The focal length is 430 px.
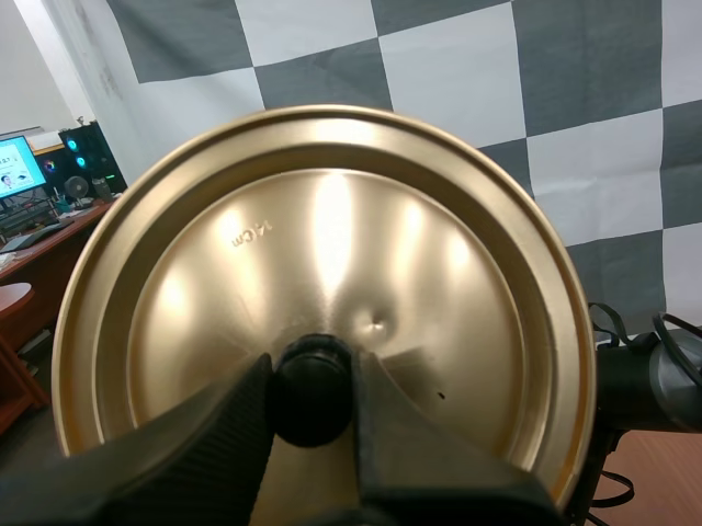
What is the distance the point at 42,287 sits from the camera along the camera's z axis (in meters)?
2.805

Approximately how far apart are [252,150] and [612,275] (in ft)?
1.925

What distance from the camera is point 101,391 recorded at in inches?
5.66

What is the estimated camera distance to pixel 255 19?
51.2cm

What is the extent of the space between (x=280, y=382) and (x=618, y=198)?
0.572 m

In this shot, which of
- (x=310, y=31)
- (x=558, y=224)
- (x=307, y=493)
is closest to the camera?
(x=307, y=493)

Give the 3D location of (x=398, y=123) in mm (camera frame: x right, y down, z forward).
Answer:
(14, -47, 146)

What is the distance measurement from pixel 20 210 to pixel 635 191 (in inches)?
151.94

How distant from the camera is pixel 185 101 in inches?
21.42

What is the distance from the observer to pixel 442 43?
0.506 m

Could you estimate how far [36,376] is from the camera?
2.560 metres

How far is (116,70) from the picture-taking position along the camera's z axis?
1.737 ft

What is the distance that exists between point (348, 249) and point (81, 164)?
406.1 centimetres

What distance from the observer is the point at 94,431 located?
142mm

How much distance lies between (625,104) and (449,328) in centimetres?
50.9

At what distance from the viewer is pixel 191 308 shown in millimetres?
148

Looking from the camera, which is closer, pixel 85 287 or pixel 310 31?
pixel 85 287

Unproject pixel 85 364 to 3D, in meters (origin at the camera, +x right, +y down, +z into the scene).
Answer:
(-0.093, 0.035, 0.143)

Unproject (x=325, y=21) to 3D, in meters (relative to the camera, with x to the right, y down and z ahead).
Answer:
(-0.040, -0.291, 0.511)

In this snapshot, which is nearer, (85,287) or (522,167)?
(85,287)

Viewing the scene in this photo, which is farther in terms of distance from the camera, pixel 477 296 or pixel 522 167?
pixel 522 167

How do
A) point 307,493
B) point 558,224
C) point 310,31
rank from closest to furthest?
point 307,493 → point 310,31 → point 558,224

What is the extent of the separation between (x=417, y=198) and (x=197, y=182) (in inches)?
2.98
